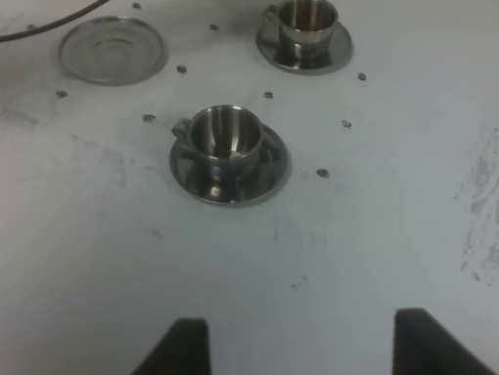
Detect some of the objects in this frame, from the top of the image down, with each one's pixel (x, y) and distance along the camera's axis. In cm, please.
1. metal saucer: [340, 46], 58.3 cm
2. metal saucer: [113, 51], 56.3 cm
3. metal cup: [226, 140], 46.8 cm
4. metal saucer: [273, 169], 47.4 cm

